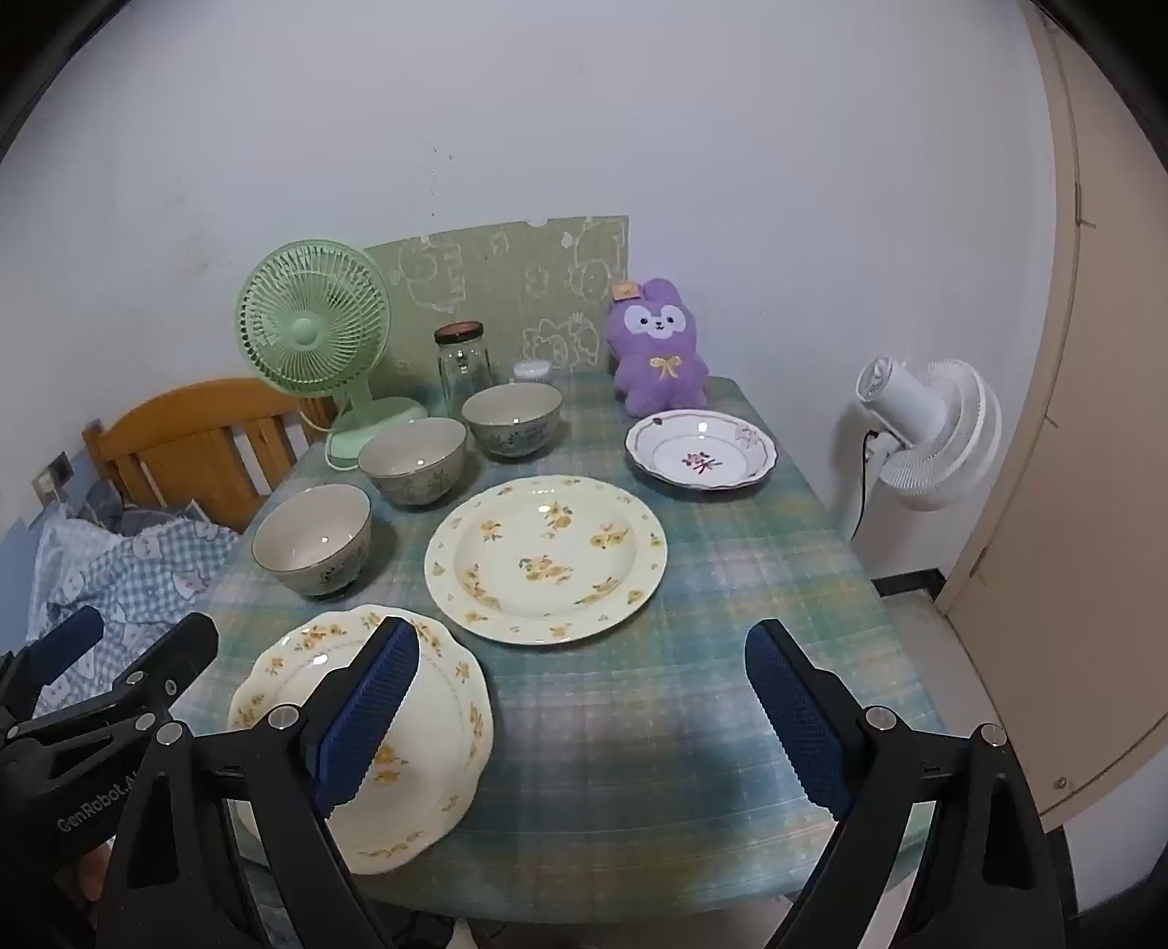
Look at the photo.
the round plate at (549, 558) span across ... 201 mm.
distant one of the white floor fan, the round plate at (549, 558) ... The white floor fan.
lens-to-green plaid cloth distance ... 236 mm.
